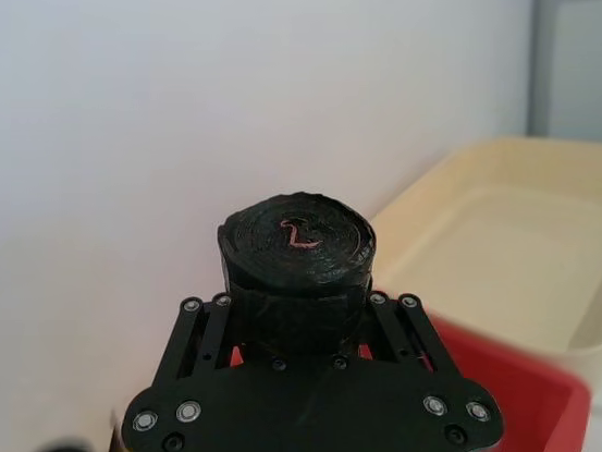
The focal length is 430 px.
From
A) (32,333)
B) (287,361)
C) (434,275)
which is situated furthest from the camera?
(434,275)

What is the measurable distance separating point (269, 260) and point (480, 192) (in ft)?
1.719

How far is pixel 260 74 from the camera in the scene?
14.72 inches

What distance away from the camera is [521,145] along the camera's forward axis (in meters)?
0.606

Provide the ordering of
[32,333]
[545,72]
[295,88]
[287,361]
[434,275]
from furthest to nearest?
[545,72] > [434,275] > [295,88] > [32,333] > [287,361]

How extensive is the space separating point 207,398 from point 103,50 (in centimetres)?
26.0

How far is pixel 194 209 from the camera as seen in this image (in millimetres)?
366

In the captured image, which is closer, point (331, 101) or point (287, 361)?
point (287, 361)

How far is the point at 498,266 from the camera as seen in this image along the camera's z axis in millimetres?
482

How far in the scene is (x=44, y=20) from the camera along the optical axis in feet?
0.846

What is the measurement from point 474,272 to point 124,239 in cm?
36.5

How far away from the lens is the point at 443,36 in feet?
1.739

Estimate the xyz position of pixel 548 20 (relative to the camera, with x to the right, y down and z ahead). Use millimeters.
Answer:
(393, -327, 684)

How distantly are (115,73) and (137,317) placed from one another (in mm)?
192

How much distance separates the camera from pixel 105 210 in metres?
0.315

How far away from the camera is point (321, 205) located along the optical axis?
0.521ft

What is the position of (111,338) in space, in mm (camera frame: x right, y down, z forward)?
(-153, 90, 340)

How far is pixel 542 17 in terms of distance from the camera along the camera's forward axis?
0.685m

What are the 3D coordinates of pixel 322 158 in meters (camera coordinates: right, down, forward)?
(0.023, -0.071, 0.452)

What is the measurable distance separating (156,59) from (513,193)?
1.584 ft

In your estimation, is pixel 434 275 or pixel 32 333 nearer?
pixel 32 333

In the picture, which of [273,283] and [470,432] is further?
[273,283]

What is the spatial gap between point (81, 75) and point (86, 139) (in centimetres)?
4.3
